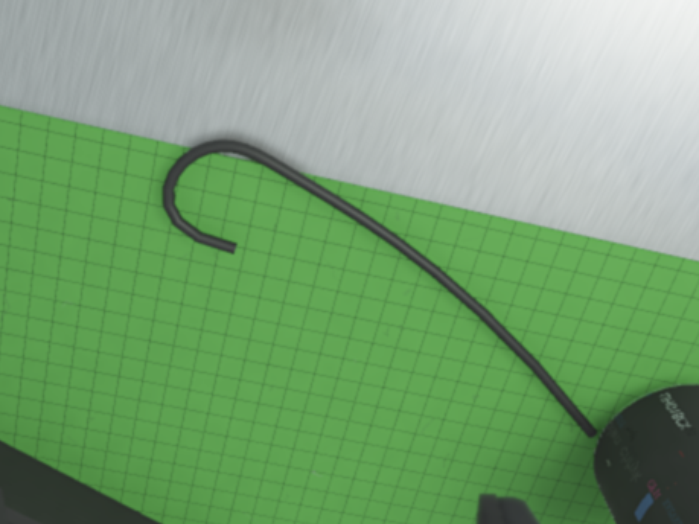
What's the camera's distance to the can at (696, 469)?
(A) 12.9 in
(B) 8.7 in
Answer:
A
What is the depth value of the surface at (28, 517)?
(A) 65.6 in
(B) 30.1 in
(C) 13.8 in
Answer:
C
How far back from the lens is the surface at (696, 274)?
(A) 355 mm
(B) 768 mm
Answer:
A
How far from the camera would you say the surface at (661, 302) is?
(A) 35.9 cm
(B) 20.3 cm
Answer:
A
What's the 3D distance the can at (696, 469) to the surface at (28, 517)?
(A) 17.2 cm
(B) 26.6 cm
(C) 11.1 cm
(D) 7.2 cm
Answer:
B
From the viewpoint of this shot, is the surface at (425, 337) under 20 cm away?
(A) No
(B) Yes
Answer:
A
